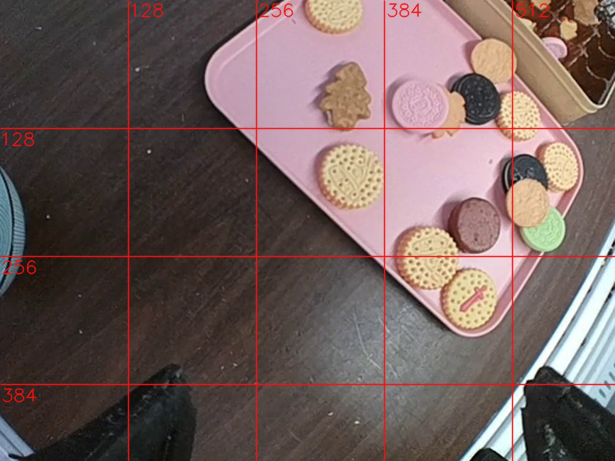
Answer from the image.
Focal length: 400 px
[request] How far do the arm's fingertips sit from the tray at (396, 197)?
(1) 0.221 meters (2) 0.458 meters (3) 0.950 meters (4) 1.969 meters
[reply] (1) 0.221 meters
